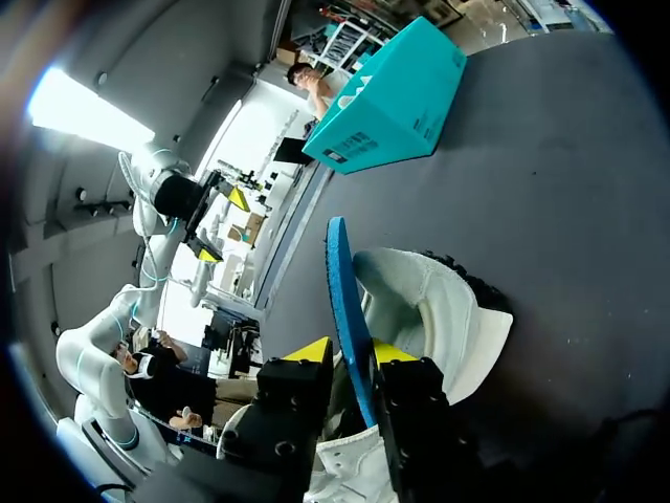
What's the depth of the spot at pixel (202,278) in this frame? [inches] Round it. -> about 59 inches
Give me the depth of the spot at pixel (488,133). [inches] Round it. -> about 8 inches
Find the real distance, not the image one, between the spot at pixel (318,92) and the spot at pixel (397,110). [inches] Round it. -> about 54 inches
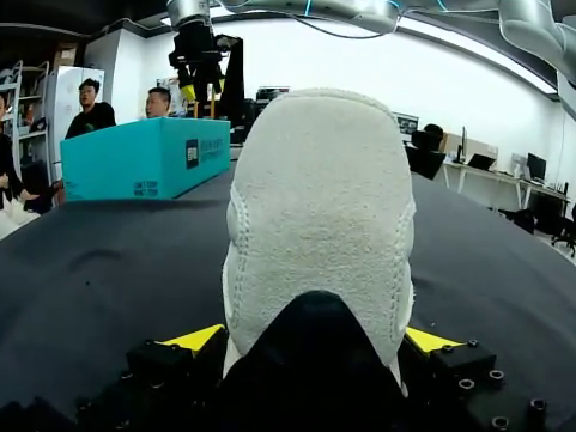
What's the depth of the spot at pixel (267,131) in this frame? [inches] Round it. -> about 3 inches
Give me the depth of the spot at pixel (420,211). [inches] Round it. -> about 15 inches
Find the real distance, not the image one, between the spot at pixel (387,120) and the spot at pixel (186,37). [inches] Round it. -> about 23 inches
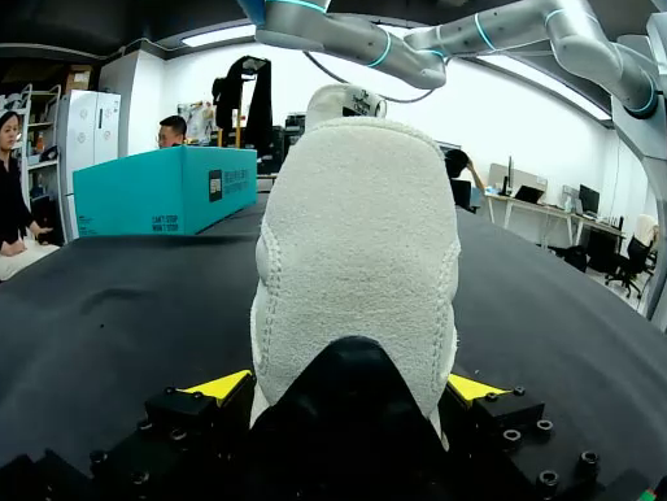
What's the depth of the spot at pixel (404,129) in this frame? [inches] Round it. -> about 3 inches
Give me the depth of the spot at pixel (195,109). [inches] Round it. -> about 113 inches
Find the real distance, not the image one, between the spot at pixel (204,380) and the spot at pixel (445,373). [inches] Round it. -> about 5 inches
